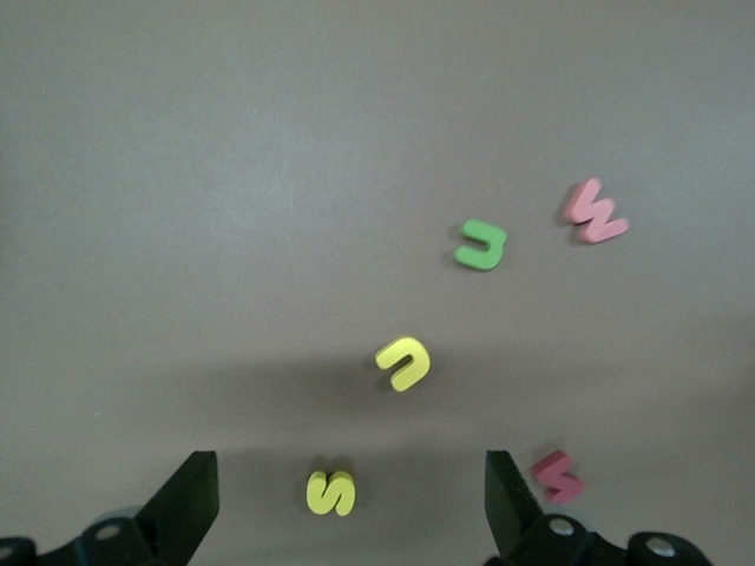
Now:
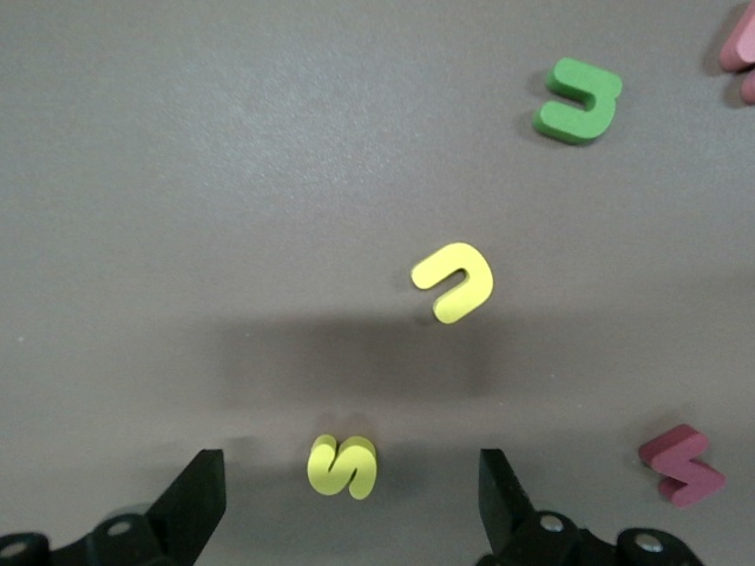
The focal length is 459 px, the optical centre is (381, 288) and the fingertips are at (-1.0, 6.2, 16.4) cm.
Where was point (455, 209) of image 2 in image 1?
[403, 312]
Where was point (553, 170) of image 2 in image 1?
[466, 287]
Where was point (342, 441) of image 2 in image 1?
[330, 474]
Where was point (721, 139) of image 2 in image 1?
[567, 266]
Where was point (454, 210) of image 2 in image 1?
[402, 313]
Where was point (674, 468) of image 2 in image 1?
[552, 480]
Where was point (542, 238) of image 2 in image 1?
[460, 333]
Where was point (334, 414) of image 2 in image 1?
[324, 456]
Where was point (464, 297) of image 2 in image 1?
[410, 374]
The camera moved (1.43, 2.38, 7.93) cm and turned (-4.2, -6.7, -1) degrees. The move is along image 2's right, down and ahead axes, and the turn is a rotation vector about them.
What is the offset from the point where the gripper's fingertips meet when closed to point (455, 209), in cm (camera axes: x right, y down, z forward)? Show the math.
Match in image 1: (403, 312)
Lens distortion: small
With the camera's turn undone = (403, 312) rotated by (4.2, 6.7, 1) degrees = (457, 279)
Disparity in y = 279 - 209 = 70 px
Pixels from centre = 279 - 288 = -9 px
Depth = (focal length · move down - pixels from centre · move ahead) / disparity = (459 · 2.38 - (-9) · 7.93) / 70 = (1092.42 - (-71.37)) / 70 = 1163.79 / 70 = 16.6 cm
Right of the camera = (x - centre x) · depth / focal length = (455 - 381) · 16.6 / 459 = 2.7 cm
Down from the camera = (y - centre y) · depth / focal length = (209 - 288) · 16.6 / 459 = -2.9 cm
Offset = (right, down, depth) - fingertips = (2.7, -2.9, 16.6) - (-1.0, 6.2, 16.4) = (3.7, -9.1, 0.2) cm
Between the fingers? no
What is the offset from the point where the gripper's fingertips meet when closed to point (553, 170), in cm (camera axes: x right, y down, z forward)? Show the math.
Match in image 1: (466, 287)
Lens distortion: small
With the camera's turn undone = (466, 287) rotated by (4.2, 6.7, 1) degrees = (524, 255)
Disparity in y = 255 - 170 = 85 px
Pixels from centre = 255 - 288 = -33 px
Depth = (focal length · move down - pixels from centre · move ahead) / disparity = (459 · 2.38 - (-33) · 7.93) / 85 = (1092.42 - (-261.69)) / 85 = 1354.11 / 85 = 15.9 cm
Right of the camera = (x - centre x) · depth / focal length = (553 - 381) · 15.9 / 459 = 6.0 cm
Down from the camera = (y - centre y) · depth / focal length = (170 - 288) · 15.9 / 459 = -4.1 cm
Offset = (right, down, depth) - fingertips = (6.0, -4.1, 15.9) - (-1.0, 6.2, 16.4) = (7.0, -10.3, -0.5) cm
Between the fingers? no
